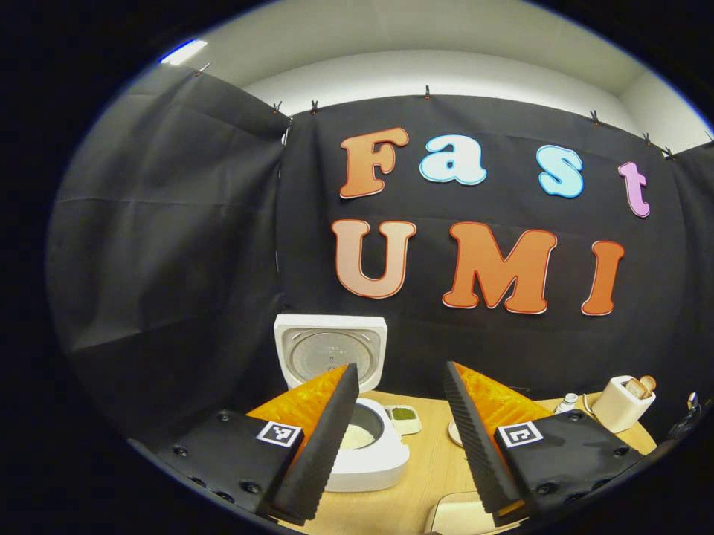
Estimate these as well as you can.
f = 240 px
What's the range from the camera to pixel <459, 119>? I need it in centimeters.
63.4 cm

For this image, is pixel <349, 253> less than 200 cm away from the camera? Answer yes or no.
yes

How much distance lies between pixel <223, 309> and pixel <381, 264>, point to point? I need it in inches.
24.1 in

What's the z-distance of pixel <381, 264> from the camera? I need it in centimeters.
81.3 cm

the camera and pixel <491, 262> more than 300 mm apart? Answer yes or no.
yes

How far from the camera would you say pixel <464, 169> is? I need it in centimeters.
64.4 cm

